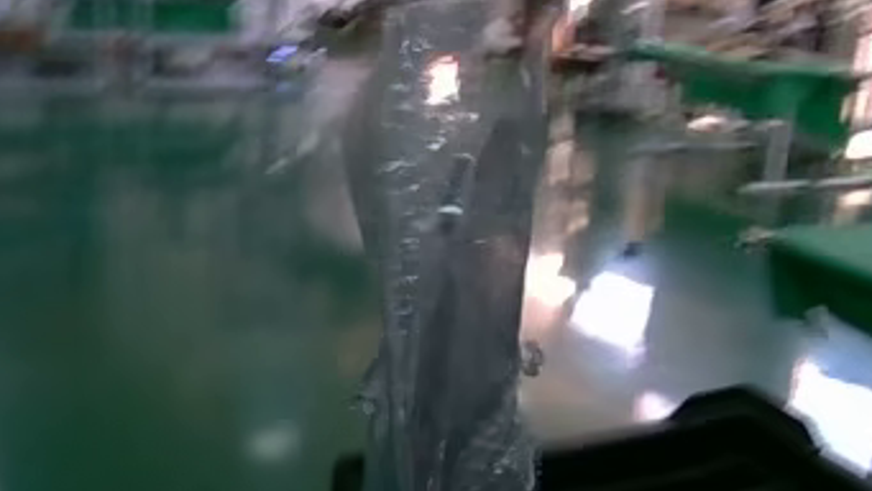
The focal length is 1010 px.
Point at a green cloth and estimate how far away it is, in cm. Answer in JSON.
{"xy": [806, 88], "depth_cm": 519.0}
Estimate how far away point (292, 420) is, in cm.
257.4
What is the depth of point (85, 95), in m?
6.219
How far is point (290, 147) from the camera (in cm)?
545.1
